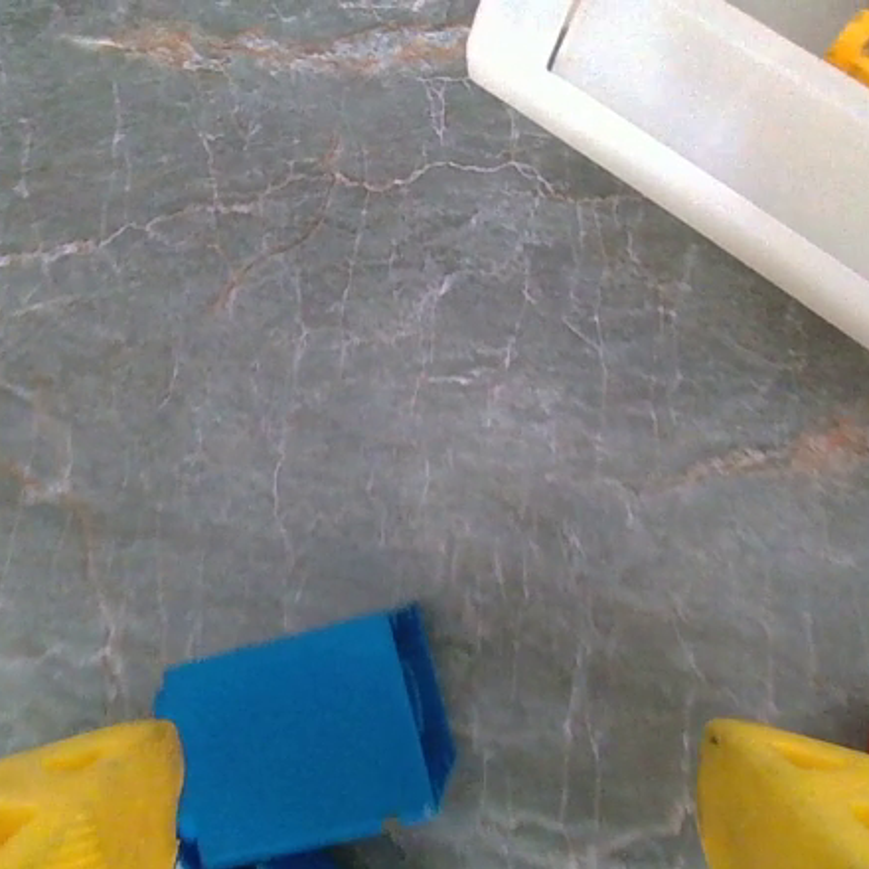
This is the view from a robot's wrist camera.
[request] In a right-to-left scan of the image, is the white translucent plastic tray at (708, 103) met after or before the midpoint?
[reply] Before.
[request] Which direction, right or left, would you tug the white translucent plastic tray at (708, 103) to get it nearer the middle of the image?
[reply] Left.
